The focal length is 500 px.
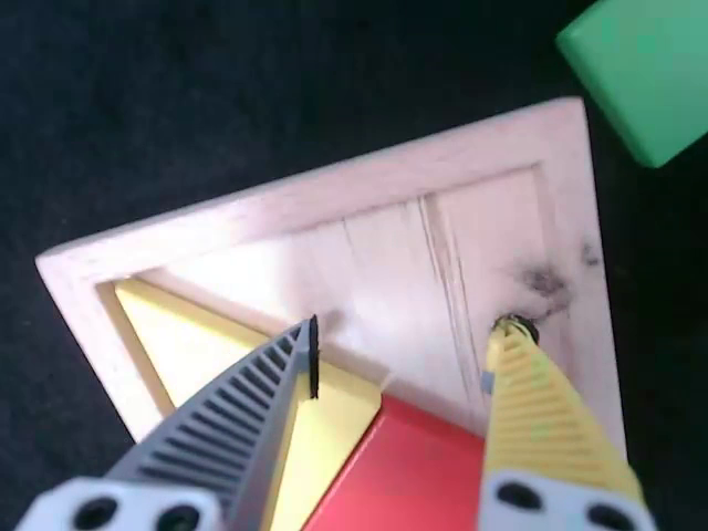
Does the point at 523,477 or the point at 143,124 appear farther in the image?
the point at 143,124

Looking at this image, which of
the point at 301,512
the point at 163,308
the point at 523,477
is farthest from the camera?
the point at 301,512

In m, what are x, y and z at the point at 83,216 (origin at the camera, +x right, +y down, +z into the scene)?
(-0.058, -0.010, 0.113)

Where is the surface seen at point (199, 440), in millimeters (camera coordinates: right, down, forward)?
(-24, 31, 86)

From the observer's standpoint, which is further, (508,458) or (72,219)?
(72,219)

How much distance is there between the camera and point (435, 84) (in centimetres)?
10.2

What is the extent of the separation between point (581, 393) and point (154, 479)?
0.327 feet

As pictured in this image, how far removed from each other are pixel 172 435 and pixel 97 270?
0.148ft

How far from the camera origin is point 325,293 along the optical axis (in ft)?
0.382

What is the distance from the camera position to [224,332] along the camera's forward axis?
0.120 m

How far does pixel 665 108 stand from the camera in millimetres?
100

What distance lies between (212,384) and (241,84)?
2.35 inches

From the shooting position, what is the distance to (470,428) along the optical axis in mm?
131

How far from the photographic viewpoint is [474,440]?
13.0cm

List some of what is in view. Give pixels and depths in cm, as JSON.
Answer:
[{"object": "red triangle", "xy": [409, 470], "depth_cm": 13.1}, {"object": "yellow triangle", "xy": [211, 344], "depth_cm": 12.1}, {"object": "wooden tray", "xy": [333, 188], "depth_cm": 10.5}]

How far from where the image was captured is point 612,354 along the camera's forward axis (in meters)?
0.120

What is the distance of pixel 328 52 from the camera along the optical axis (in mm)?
99

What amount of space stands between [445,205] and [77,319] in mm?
87
